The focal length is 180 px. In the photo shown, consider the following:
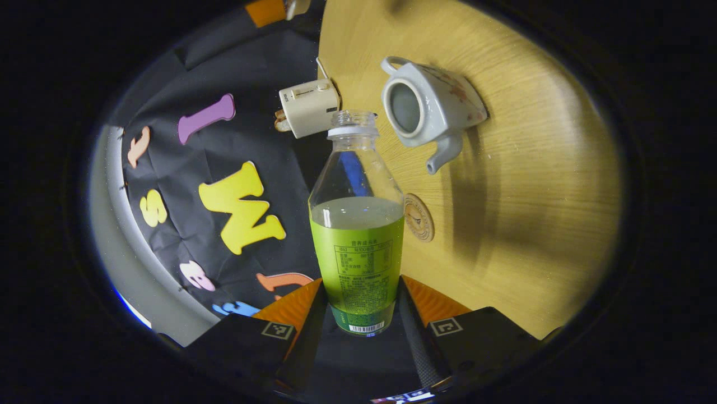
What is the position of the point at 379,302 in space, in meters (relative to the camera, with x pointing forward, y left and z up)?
(0.112, -0.015, -0.079)

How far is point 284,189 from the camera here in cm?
59.6

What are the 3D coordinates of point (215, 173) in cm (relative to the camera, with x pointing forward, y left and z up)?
(53.1, 56.3, 14.9)

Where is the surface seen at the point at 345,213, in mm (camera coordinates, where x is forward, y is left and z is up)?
(95, 7, -4)

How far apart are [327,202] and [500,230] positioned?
178 mm

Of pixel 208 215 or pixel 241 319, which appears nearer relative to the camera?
pixel 241 319

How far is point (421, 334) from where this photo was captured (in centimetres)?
6.4

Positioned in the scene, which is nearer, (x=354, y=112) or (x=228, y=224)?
(x=354, y=112)

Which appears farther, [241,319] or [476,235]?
[476,235]

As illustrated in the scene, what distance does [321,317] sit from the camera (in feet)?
0.352

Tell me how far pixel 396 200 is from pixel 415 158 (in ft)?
0.565

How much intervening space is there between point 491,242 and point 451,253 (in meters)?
0.095

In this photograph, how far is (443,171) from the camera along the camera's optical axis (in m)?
0.204

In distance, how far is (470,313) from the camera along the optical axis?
0.217 ft

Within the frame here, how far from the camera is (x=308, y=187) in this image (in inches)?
24.00

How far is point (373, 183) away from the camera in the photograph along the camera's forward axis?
10.1 cm

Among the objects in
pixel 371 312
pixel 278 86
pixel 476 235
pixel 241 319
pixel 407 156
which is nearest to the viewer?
pixel 241 319

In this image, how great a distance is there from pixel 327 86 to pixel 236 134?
43.2cm

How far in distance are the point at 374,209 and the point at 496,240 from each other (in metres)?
0.164

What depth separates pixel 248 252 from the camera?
0.613 m

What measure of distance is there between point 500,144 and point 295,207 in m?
0.614

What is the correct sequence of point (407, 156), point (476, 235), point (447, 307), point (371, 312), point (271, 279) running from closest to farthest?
point (447, 307)
point (371, 312)
point (476, 235)
point (407, 156)
point (271, 279)

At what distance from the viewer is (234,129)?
0.521 meters
